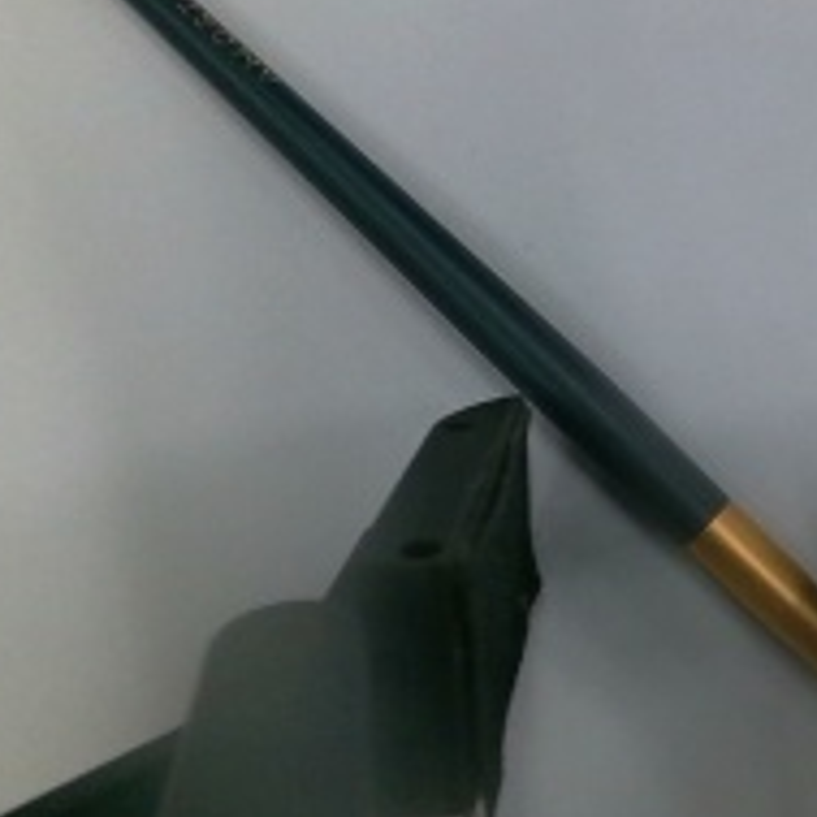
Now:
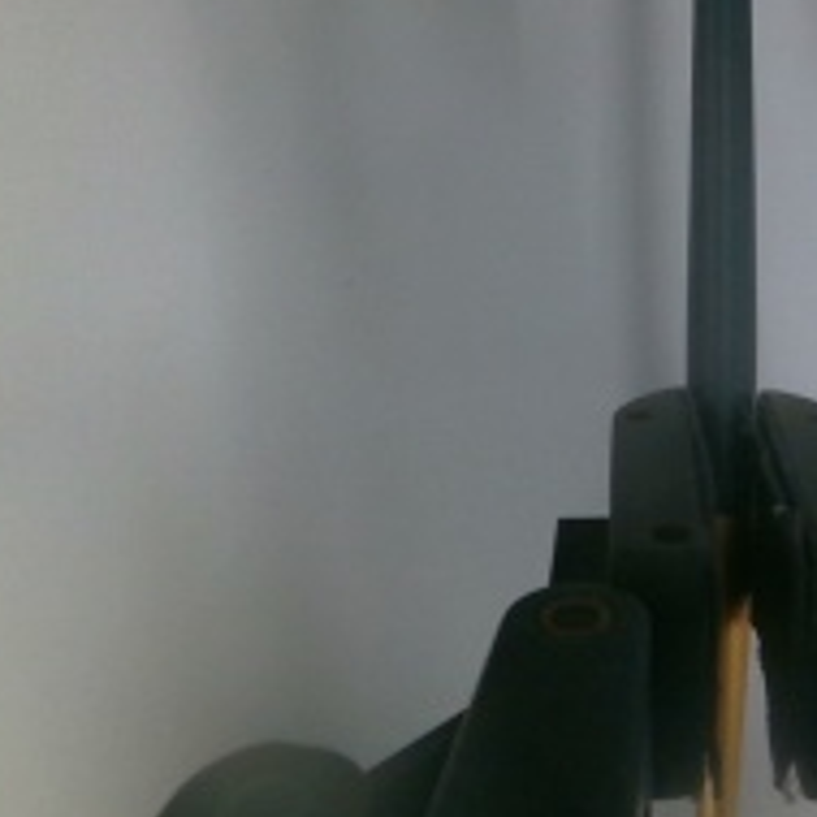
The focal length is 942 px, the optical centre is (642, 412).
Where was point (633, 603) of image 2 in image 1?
on the gripper
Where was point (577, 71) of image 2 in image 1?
out of view
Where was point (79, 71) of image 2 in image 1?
out of view
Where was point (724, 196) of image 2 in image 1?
moved
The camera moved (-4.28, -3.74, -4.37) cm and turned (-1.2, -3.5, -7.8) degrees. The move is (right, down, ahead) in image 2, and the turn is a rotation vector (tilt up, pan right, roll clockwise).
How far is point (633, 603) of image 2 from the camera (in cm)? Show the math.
Same point in image 1: it moves with the camera, so can't triangulate
Depth ≈ 7.0 cm
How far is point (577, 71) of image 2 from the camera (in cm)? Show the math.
Same point in image 1: out of view, so can't triangulate
Depth ≈ 16.2 cm
